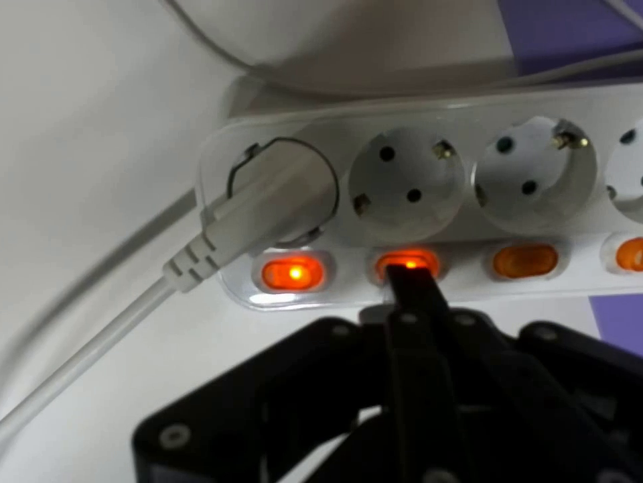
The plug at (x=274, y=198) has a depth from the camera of 15 centimeters.
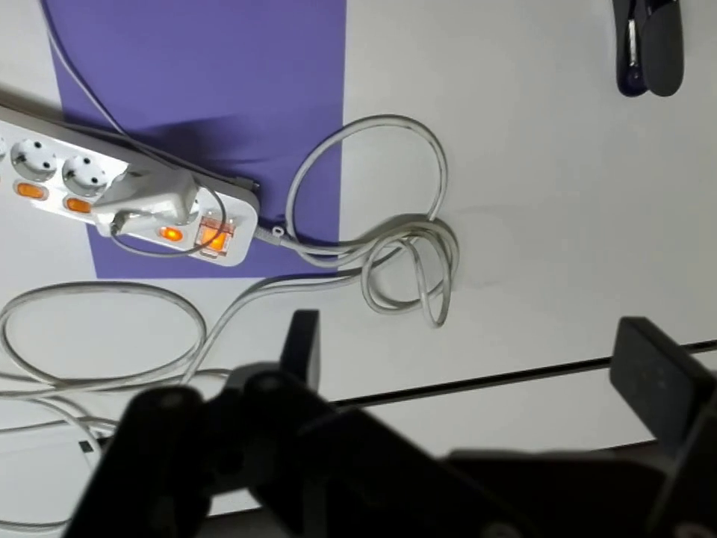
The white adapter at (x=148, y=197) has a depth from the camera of 44 centimeters.
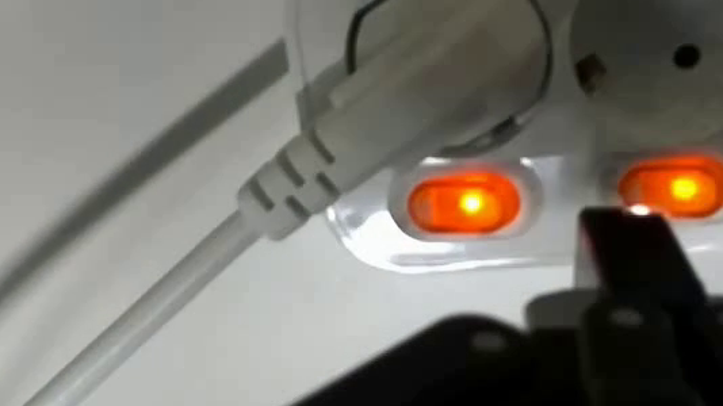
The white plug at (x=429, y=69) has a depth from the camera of 17 centimeters.
